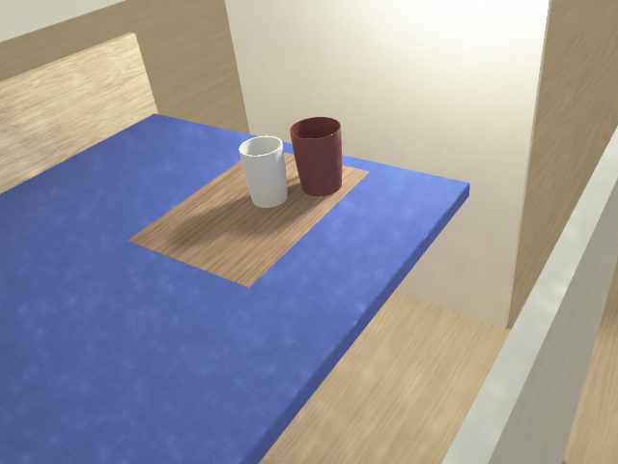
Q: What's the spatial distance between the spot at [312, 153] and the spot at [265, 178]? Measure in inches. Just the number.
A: 3.4
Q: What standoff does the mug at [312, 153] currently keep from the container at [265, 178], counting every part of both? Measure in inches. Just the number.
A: 0.7
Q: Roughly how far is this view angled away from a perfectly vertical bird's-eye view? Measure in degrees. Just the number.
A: 55
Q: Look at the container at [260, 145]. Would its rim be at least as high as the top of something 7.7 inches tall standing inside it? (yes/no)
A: no
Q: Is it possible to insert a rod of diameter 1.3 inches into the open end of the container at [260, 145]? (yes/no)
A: yes
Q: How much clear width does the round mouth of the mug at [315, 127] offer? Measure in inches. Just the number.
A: 3.3
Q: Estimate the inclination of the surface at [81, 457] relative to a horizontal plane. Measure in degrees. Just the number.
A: 0
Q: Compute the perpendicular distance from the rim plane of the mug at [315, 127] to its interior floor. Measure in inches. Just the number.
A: 4.3
